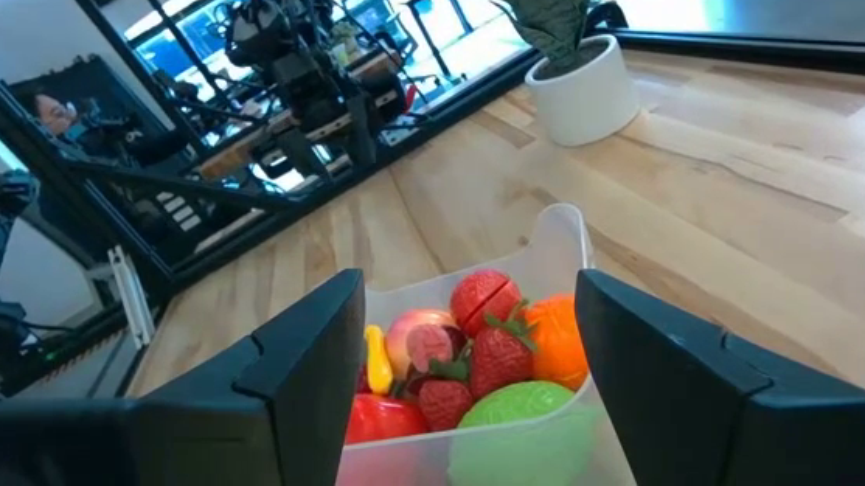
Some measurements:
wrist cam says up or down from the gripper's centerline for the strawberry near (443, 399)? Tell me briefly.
Move down in the image.

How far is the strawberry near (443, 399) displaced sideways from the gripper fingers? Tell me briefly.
0.6 cm left, roughly.

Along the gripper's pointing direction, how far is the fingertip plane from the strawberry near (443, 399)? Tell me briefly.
11.3 cm.

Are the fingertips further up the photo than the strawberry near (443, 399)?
Yes.

